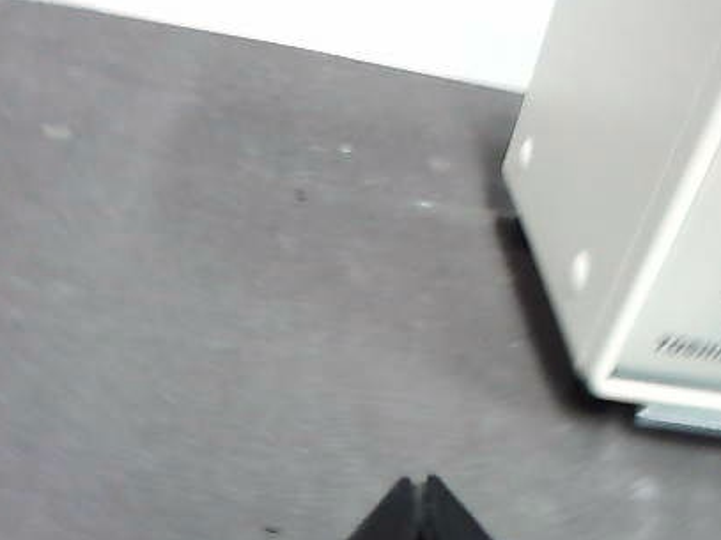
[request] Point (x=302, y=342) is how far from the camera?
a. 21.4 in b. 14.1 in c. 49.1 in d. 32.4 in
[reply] b
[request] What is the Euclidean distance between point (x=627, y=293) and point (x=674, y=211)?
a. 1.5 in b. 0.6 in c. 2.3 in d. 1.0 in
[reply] a
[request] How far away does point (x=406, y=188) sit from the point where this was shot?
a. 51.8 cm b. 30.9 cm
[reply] a
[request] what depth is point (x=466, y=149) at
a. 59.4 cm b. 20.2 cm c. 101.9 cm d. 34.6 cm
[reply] a
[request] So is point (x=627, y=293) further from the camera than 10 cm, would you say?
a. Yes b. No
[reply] a
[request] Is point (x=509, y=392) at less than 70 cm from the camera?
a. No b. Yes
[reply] b
